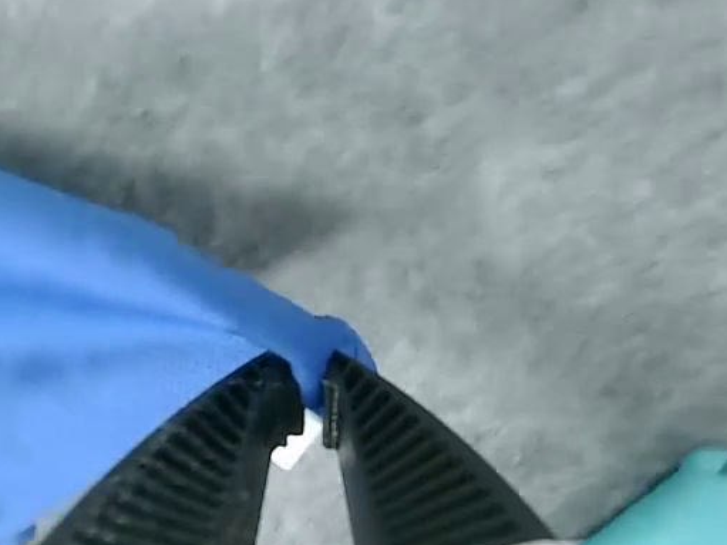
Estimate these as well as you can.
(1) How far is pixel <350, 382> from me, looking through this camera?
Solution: 0.120 m
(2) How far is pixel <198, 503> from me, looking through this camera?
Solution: 0.090 m
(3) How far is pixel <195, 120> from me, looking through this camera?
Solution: 0.164 m
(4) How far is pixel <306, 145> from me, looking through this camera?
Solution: 0.165 m
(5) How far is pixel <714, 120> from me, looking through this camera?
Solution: 0.161 m
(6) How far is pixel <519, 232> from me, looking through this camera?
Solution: 0.174 m
